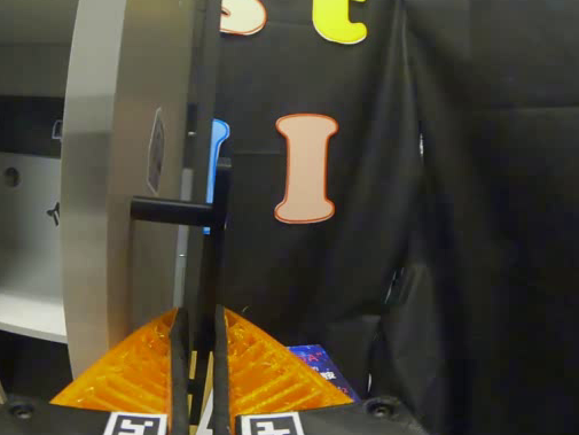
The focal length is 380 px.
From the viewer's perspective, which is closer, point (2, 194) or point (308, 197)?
point (2, 194)

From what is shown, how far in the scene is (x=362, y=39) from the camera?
2.870ft

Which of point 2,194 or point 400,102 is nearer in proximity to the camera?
point 2,194

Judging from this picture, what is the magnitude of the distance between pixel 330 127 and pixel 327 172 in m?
0.128

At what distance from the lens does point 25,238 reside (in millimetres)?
579

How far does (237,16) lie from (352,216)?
0.650 metres

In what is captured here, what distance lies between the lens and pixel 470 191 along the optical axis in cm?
77.7

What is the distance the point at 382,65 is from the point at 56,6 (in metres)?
0.832

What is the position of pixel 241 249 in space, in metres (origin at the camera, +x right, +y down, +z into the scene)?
(-0.117, 0.092, 0.909)

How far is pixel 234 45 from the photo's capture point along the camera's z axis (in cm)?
78.3

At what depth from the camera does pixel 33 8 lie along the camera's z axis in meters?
0.281

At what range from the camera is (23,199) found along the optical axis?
1.861 ft

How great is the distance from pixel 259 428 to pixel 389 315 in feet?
3.432

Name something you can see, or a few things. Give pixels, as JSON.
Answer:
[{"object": "blue book", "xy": [318, 364]}]

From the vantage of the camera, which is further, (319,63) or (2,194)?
(319,63)

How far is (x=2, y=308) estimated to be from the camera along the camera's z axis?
0.374 meters

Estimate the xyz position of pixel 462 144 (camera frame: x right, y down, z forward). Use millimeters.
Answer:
(412, -169, 776)

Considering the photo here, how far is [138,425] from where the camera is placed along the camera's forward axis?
0.226 ft
